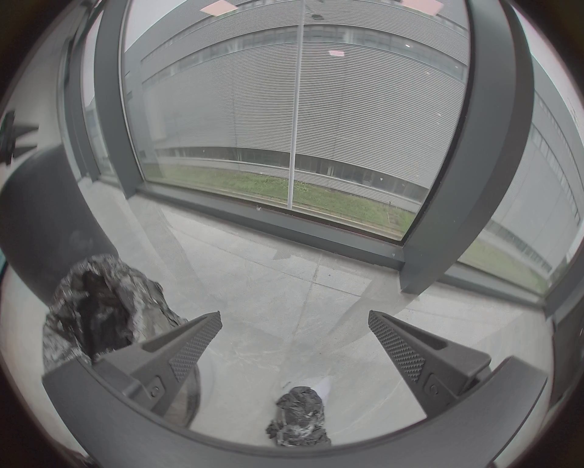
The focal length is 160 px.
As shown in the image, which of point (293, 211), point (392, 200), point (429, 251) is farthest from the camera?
point (293, 211)

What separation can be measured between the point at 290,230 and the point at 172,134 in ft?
2.072

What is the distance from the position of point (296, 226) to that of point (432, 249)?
36.8 centimetres

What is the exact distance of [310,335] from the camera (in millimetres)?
313

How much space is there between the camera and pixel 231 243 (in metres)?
0.480

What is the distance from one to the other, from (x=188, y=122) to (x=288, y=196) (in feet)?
1.540

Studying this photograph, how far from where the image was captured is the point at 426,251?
11.73 inches

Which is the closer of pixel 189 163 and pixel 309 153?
pixel 309 153

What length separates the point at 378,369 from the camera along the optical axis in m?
0.251

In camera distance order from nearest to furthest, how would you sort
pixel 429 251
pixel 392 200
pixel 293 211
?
pixel 429 251
pixel 392 200
pixel 293 211

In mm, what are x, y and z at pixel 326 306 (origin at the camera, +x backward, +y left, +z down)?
(-350, -84, 168)

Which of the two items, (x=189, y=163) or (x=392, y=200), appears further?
(x=189, y=163)

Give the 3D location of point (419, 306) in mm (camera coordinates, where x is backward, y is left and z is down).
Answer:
(-334, -349, 194)

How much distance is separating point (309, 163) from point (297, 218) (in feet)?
0.573

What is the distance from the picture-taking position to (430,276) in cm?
28.3

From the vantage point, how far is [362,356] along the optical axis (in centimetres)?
27.6

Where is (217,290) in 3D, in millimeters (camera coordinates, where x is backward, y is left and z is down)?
(-363, 185, 138)

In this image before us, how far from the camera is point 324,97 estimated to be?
11.51 inches

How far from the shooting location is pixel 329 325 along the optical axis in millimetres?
329

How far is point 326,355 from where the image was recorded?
0.283 m

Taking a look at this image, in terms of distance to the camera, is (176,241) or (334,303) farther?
(176,241)

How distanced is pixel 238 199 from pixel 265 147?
227mm

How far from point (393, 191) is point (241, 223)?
18.81 inches
